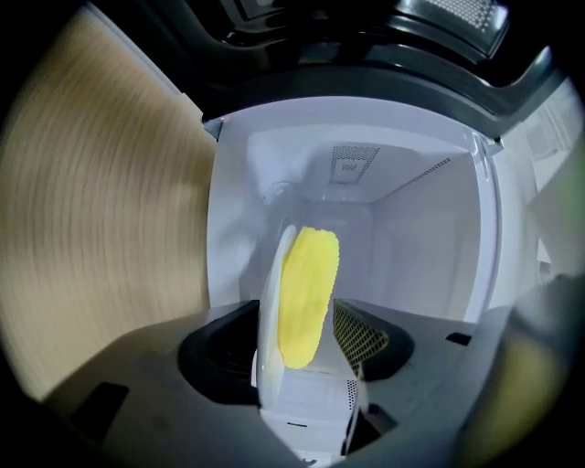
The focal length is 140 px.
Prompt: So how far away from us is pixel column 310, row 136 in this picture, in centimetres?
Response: 8.1 centimetres

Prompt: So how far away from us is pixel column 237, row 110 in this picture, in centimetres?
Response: 6.8 centimetres

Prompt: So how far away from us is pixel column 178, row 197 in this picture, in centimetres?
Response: 7.4 centimetres

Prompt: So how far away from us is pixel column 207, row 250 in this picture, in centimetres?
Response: 8.6 centimetres

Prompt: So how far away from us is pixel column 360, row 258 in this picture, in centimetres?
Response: 28.5 centimetres

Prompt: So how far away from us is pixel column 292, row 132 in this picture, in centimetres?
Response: 7.8 centimetres

